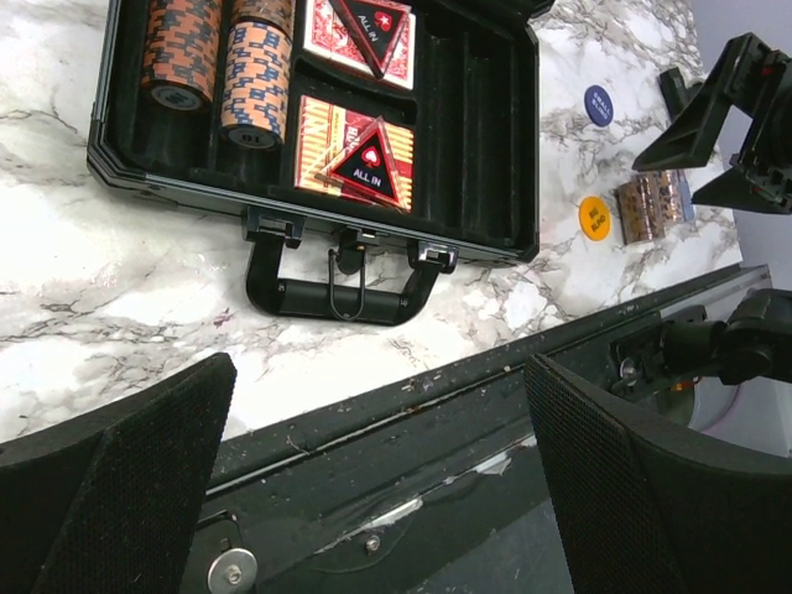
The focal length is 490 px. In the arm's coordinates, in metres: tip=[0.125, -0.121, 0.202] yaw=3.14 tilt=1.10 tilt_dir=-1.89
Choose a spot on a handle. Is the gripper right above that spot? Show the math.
Handle: pixel (340, 290)
Where the gripper would land: (231, 367)
Gap right in the image ≈ 0.066 m
Gap up in the image ≈ 0.053 m
Image right, in the arm's axes = (cos(yaw), sin(yaw)) = (cos(3.14), sin(3.14)) = (-1.000, 0.002)
Image up, in the arm's axes = (-sin(yaw), cos(yaw)) = (-0.002, -1.000)
Move = gap right × image right + gap up × image up = 0.066 × (-1.000, 0.002) + 0.053 × (-0.002, -1.000) = (-0.066, -0.053) m
Goal = tip + move = (0.125, -0.121) + (-0.066, -0.053) = (0.059, -0.174) m
Distance to move = √((-0.066)² + (-0.053)²) = 0.085 m
Lined up (within 0.02 m)? 0.085 ≥ 0.02, so no
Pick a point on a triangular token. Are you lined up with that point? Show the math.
Triangular token: pixel (369, 168)
Where the gripper would land: (231, 367)
Gap right in the image ≈ 0.079 m
Gap up in the image ≈ 0.138 m
Image right, in the arm's axes = (cos(yaw), sin(yaw)) = (cos(3.14), sin(3.14)) = (-1.000, 0.002)
Image up, in the arm's axes = (-sin(yaw), cos(yaw)) = (-0.002, -1.000)
Move = gap right × image right + gap up × image up = 0.079 × (-1.000, 0.002) + 0.138 × (-0.002, -1.000) = (-0.079, -0.138) m
Goal = tip + move = (0.125, -0.121) + (-0.079, -0.138) = (0.046, -0.259) m
Distance to move = √((-0.079)² + (-0.138)²) = 0.159 m
Lined up (within 0.02 m)? 0.159 ≥ 0.02, so no
